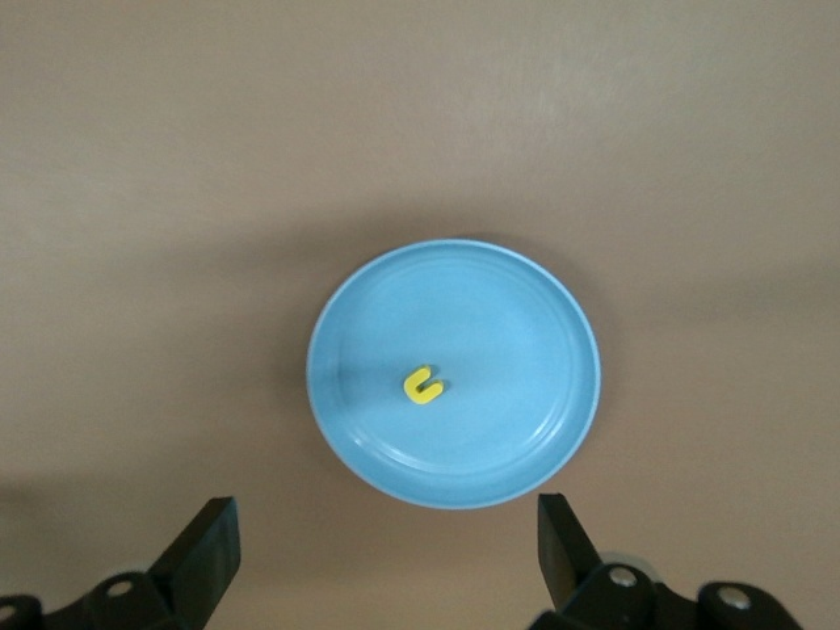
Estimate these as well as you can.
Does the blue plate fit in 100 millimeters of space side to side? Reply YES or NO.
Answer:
NO.
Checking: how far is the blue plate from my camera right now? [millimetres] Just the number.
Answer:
345
